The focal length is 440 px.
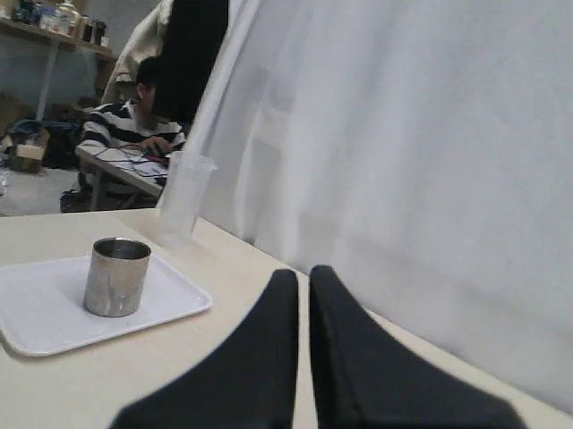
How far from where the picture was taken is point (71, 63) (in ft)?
15.548

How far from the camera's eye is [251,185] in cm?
95.7

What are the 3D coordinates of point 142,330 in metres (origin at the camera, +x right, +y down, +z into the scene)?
(-0.180, 0.169, 0.561)

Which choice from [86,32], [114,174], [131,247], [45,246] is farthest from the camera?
[86,32]

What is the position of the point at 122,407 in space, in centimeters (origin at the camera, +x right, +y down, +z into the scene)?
(-15.7, 20.3, 42.8)

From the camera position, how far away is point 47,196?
10.801 feet

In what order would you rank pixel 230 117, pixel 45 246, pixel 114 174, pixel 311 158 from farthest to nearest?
pixel 114 174 → pixel 230 117 → pixel 311 158 → pixel 45 246

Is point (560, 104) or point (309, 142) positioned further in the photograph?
point (309, 142)

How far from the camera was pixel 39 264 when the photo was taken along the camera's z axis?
24.53 inches

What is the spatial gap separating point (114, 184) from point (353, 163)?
40.02 inches

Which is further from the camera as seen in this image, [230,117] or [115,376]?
[230,117]

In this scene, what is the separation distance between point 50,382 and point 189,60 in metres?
1.093

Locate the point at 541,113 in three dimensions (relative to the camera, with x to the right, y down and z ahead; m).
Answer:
(0.367, -0.120, 0.641)

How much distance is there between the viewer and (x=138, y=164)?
1.374 meters

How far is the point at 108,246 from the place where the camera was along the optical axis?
0.590 metres

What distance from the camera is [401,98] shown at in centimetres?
75.6

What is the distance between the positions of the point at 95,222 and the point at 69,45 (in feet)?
14.923

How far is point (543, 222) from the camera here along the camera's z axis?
25.22 inches

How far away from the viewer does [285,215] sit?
0.905 m

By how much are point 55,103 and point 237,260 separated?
185.35 inches

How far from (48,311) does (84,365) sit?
11.4cm

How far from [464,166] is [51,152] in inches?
156.02

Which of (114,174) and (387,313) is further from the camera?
(114,174)
